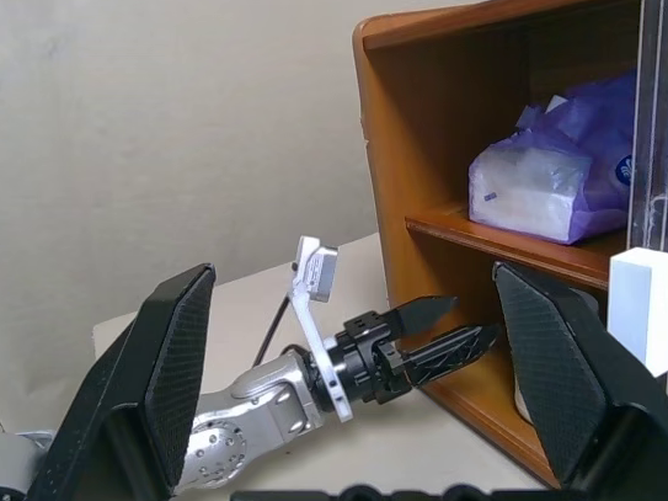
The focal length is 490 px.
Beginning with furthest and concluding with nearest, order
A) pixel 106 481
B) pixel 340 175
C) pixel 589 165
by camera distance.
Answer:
pixel 340 175
pixel 589 165
pixel 106 481

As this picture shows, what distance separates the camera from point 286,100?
0.864 m

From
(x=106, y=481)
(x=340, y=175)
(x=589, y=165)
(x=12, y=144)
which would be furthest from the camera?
(x=340, y=175)

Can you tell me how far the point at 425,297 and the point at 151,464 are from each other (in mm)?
323

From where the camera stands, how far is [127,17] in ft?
2.402

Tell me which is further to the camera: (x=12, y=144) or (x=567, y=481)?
(x=12, y=144)

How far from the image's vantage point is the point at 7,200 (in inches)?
28.56

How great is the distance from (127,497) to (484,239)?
28.0 centimetres

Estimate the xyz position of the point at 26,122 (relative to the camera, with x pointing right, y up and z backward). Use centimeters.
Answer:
(-47.0, 19.6, -71.2)

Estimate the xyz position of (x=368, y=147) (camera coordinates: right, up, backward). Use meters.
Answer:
(0.025, 0.077, -0.358)

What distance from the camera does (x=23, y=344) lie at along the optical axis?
783 millimetres

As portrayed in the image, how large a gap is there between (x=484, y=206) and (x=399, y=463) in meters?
0.201

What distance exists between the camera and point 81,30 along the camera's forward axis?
0.712 m

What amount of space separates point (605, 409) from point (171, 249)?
841 mm

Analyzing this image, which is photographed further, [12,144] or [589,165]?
[12,144]

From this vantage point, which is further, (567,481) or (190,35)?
(190,35)

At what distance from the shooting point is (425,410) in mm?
410

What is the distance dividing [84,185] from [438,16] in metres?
0.670

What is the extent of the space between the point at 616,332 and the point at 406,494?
0.195 meters

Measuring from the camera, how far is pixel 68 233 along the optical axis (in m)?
0.771

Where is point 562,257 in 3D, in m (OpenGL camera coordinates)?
(0.127, -0.004, -0.271)

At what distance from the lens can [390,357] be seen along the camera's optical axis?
337 millimetres

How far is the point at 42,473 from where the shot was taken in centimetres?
5.9
